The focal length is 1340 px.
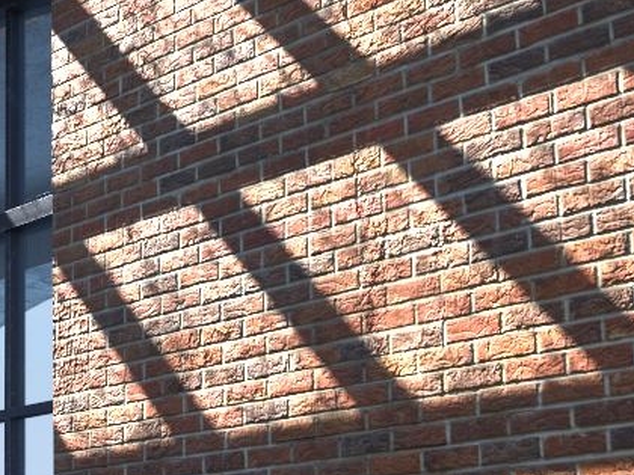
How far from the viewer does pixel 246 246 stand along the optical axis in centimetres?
406

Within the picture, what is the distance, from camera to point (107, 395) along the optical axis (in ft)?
14.5

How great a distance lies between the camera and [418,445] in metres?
3.47

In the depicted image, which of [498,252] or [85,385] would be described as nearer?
[498,252]

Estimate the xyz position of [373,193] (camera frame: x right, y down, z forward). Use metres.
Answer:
(0.16, -0.12, 3.73)

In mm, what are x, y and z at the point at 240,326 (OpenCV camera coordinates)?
(-229, 269, 4020)

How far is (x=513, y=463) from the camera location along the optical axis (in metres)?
3.26

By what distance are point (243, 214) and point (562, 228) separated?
115 centimetres

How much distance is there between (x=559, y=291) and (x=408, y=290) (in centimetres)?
48

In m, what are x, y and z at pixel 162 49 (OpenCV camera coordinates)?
(-0.51, -0.62, 4.49)

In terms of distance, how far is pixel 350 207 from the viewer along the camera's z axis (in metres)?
3.78

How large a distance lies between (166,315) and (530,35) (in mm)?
1514

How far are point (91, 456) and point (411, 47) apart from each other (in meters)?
1.75

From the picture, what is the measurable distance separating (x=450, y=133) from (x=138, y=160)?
1316 mm

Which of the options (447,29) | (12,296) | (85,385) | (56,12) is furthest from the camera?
(12,296)

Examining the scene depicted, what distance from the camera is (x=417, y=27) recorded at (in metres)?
3.72

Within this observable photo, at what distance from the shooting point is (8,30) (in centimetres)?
599

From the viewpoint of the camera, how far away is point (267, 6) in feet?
13.6

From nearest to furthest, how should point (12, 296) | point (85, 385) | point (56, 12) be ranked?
point (85, 385)
point (56, 12)
point (12, 296)

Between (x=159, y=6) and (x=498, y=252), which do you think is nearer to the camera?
(x=498, y=252)

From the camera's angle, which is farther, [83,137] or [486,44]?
[83,137]

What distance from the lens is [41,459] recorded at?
5.42 metres

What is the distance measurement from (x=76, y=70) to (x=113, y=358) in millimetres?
1078
